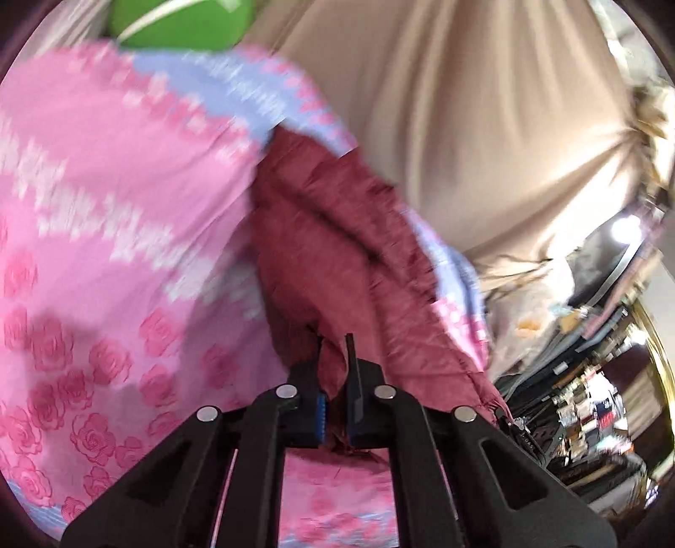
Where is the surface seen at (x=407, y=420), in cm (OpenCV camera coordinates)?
(2.1, 4.3, 6.4)

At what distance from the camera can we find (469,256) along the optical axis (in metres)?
0.922

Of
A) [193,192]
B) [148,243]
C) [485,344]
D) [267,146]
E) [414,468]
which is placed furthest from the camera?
[485,344]

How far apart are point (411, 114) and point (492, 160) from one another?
29.3cm

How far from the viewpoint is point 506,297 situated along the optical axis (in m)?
0.858

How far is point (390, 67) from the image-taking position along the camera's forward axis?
51.0cm

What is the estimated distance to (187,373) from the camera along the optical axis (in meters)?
0.159

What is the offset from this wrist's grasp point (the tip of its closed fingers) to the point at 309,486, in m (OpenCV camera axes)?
(-0.022, 0.152, 0.037)

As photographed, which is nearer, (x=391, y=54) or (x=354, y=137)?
(x=391, y=54)

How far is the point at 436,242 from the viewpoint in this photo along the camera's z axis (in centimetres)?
89.2

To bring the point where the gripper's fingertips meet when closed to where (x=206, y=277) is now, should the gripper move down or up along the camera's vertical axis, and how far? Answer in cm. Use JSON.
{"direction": "up", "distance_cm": 3.0}

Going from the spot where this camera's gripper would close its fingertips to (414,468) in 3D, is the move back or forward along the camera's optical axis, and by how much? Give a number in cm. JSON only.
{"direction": "back", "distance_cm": 8.5}

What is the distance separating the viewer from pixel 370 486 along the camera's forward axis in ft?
0.678

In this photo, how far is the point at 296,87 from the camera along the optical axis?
538mm

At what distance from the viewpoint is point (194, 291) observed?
7.83 inches

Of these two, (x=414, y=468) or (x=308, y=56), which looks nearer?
(x=414, y=468)

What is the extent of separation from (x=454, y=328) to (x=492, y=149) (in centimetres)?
56.2

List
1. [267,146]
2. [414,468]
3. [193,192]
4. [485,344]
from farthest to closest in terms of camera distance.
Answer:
1. [485,344]
2. [267,146]
3. [193,192]
4. [414,468]

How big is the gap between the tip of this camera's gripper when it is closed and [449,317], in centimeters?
69.6

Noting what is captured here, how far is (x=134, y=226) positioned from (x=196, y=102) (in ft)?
1.067

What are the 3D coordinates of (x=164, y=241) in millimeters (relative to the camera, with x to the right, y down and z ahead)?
(-153, -28, 195)

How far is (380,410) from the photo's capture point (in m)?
0.074

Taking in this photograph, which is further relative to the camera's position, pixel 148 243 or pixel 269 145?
pixel 269 145

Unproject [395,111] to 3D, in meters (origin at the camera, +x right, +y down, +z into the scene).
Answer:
(0.162, -0.435, 0.592)

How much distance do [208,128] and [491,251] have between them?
975 mm

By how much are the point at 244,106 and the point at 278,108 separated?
9.8cm

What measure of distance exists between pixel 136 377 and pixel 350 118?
2.374 ft
